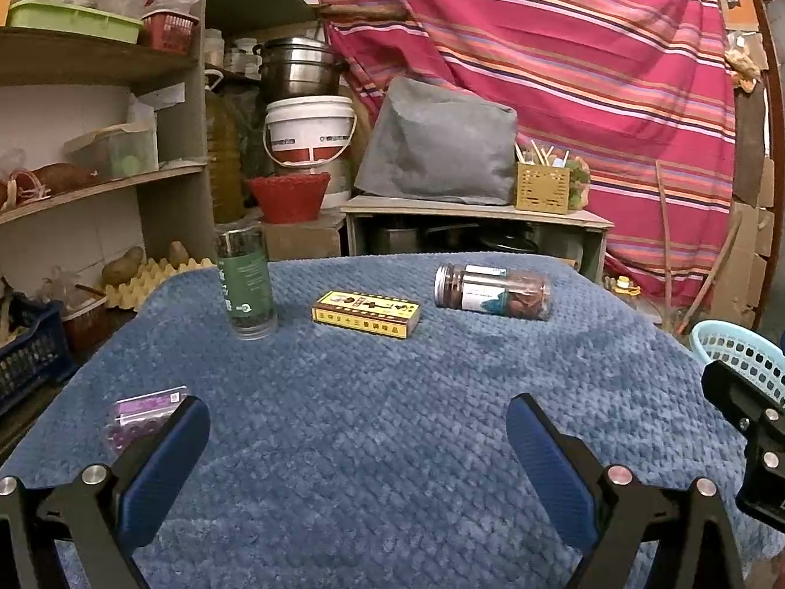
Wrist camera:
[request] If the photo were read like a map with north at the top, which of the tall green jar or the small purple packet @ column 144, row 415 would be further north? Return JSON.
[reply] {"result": "the tall green jar"}
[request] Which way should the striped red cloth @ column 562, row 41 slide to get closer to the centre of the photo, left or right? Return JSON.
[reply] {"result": "left"}
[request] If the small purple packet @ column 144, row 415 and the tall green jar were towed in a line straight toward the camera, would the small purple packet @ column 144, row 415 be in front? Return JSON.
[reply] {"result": "yes"}
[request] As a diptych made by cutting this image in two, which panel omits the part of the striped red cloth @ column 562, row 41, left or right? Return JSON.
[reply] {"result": "left"}
